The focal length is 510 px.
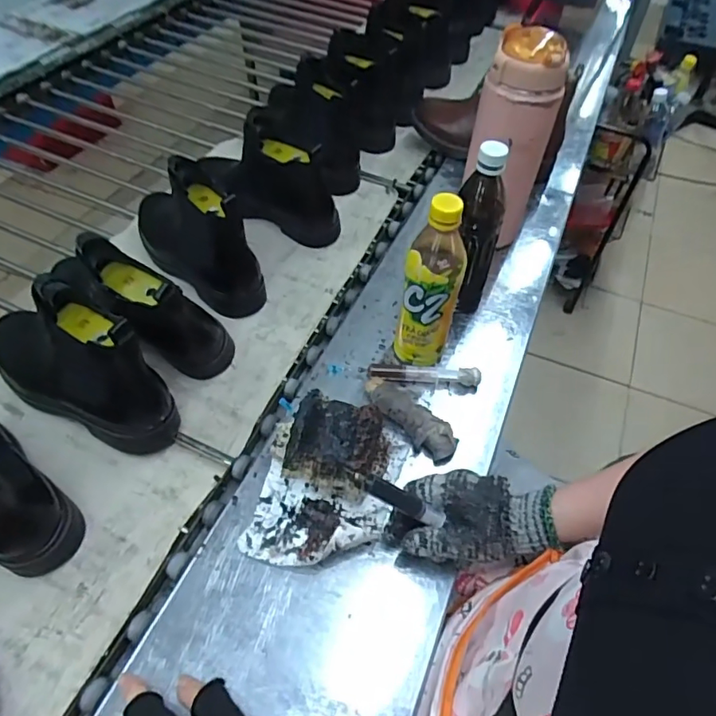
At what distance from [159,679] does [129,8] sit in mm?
1360

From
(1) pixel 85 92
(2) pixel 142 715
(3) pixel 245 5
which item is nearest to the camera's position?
(2) pixel 142 715

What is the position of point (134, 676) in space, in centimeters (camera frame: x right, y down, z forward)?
(-17.8, 25.5, 41.4)

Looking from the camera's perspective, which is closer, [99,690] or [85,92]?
[99,690]

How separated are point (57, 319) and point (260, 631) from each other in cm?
34.3

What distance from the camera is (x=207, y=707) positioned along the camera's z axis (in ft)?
1.274

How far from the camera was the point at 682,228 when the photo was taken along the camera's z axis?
189.4 centimetres

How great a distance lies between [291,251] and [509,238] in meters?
0.344

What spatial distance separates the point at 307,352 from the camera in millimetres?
661

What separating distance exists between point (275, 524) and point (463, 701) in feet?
0.734

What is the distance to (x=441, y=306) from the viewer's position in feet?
1.752

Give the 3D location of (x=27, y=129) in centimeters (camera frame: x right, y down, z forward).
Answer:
(-59.6, -41.2, 96.9)

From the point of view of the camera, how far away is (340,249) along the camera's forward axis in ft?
2.563

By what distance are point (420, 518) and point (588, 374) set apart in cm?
125.0

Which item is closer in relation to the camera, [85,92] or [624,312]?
[85,92]

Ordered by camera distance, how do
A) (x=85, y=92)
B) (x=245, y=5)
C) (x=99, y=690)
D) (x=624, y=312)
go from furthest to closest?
(x=624, y=312)
(x=245, y=5)
(x=85, y=92)
(x=99, y=690)

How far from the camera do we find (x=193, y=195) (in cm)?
63.4

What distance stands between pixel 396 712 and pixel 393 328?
1.338 ft

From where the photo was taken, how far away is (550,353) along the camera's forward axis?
1570mm

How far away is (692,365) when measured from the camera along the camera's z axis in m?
1.496

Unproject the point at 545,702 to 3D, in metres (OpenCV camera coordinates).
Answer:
(0.098, 0.180, 0.260)

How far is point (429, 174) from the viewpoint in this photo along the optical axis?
2.986ft

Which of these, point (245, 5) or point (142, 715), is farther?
point (245, 5)
